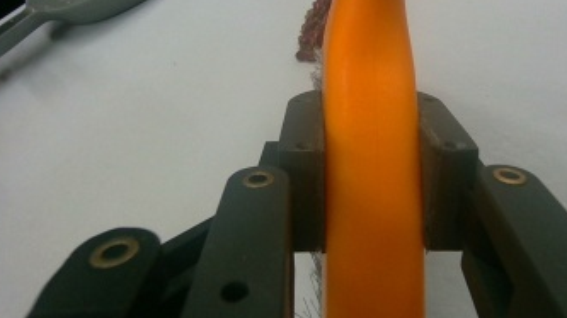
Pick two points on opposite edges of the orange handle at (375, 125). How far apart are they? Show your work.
Physical span ≈ 2.1 cm
Opposite edges: (326, 125), (416, 125)
Span in pixels = 416 − 326 = 90 px
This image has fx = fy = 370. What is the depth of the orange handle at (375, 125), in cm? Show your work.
Depth = focal length × physical span / span in pixels = 370 × 2.1 / 90 = 8.6 cm
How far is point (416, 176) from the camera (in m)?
0.084
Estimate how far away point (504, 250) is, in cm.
6.0
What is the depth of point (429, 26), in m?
0.247
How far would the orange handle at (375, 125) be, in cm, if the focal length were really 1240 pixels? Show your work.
Depth = focal length × physical span / span in pixels = 1240 × 2.1 / 90 = 28.9 cm
